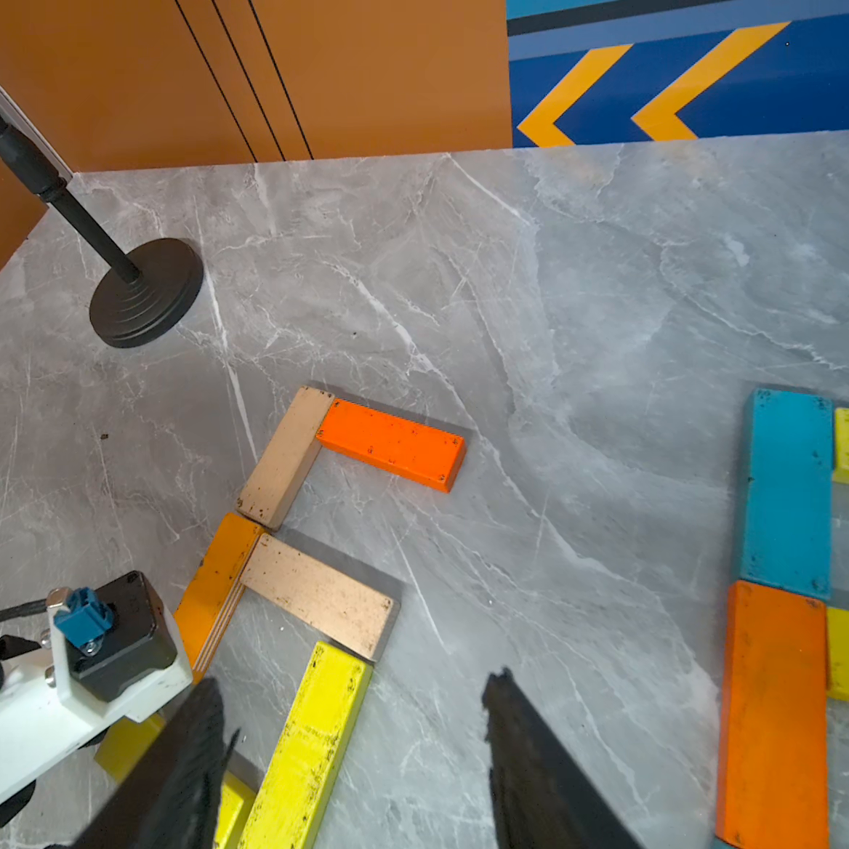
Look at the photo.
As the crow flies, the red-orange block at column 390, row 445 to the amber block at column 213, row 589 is 13 cm.
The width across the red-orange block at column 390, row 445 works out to 3 cm.
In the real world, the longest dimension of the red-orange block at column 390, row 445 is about 9 cm.
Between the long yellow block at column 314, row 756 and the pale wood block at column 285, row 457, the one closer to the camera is the long yellow block.
